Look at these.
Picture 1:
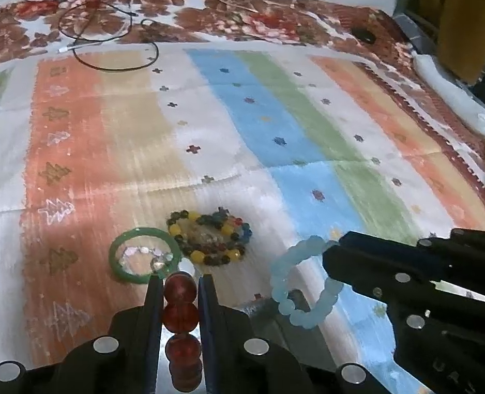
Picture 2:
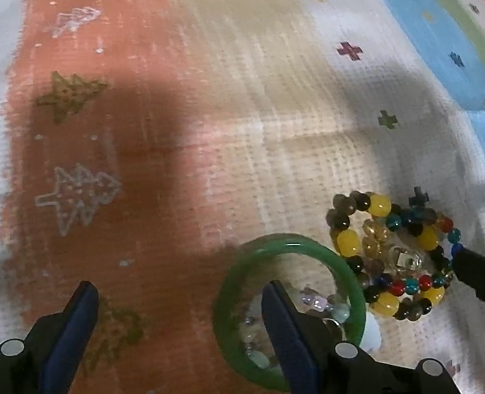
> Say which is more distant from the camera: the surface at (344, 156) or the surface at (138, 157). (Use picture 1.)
surface at (344, 156)
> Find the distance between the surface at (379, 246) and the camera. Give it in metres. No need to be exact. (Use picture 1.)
0.15
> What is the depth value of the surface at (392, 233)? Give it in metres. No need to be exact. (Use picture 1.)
0.43
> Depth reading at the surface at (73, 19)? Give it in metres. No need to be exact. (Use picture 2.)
0.18
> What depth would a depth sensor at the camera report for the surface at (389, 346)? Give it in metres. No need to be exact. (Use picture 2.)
0.15
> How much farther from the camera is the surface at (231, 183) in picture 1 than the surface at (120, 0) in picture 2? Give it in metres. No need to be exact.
0.22
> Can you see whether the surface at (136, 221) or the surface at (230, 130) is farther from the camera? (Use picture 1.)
surface at (230, 130)
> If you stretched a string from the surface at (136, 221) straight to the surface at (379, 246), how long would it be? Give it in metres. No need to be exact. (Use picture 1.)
0.27
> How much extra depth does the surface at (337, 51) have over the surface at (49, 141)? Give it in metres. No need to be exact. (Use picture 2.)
0.06
